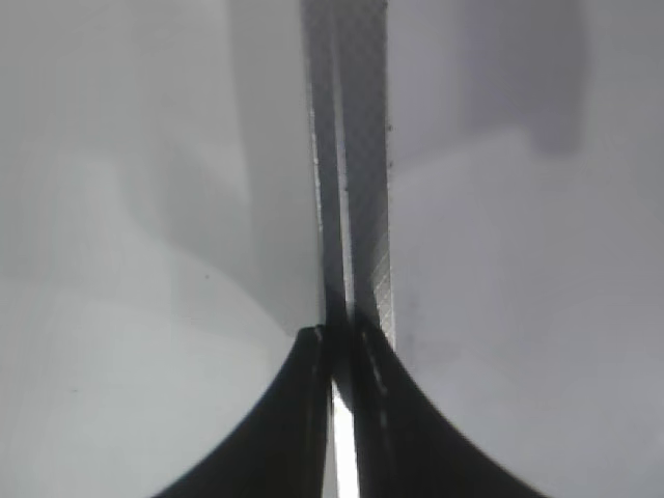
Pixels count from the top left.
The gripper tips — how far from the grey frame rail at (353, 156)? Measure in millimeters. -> approximately 53 mm
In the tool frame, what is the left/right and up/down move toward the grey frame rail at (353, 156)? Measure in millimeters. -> right: 2 mm, up: 52 mm
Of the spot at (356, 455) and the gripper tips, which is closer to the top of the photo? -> the gripper tips
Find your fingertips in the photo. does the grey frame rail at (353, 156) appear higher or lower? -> higher
